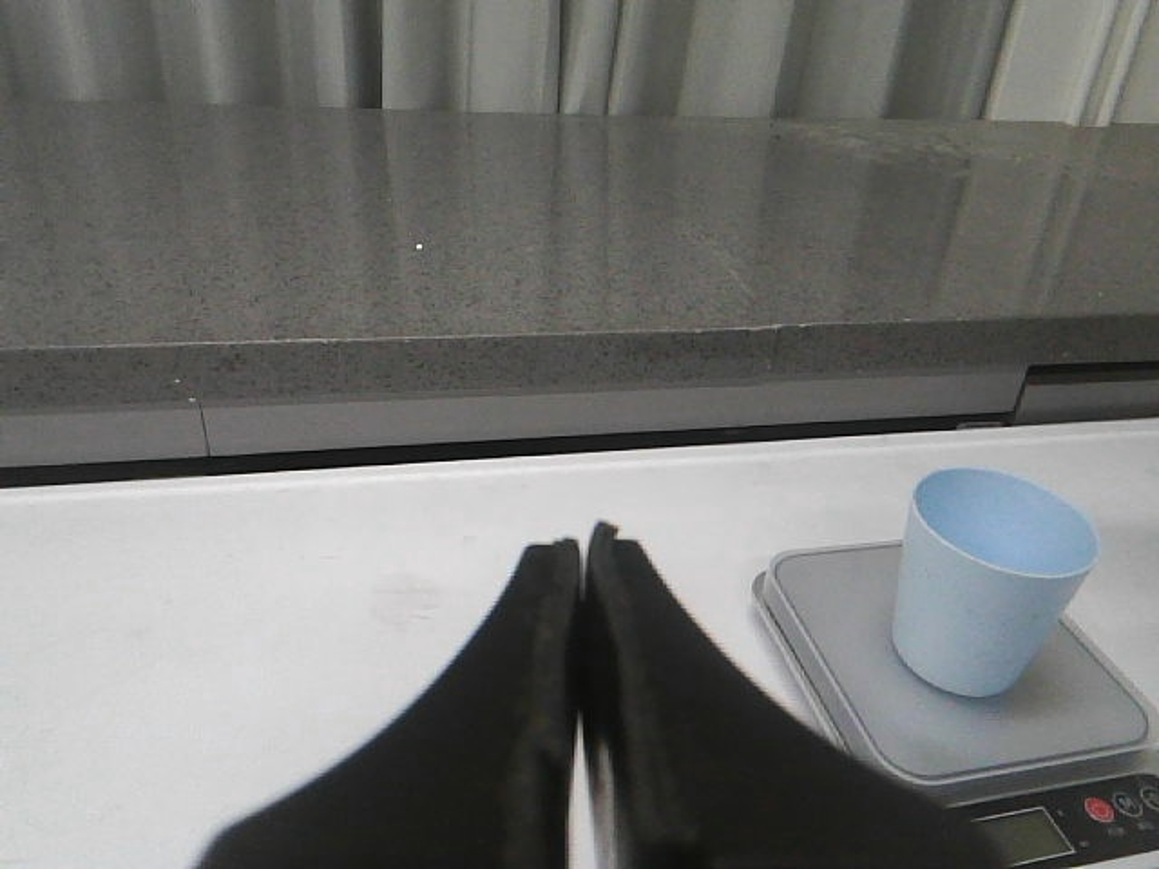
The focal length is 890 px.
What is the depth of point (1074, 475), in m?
0.636
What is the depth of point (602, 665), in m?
0.098
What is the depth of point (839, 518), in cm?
57.4
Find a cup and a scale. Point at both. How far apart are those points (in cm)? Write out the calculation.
Cup: pixel (1020, 580), depth: about 34.7 cm
Scale: pixel (1047, 764), depth: about 37.4 cm
Difference across the image: about 8.6 cm
Depth difference = 37.4 - 34.7 = 2.7 cm
Total distance = sqrt(difference across the image^2 + depth difference^2) = sqrt(8.6^2 + 2.7^2) = 9.0 cm
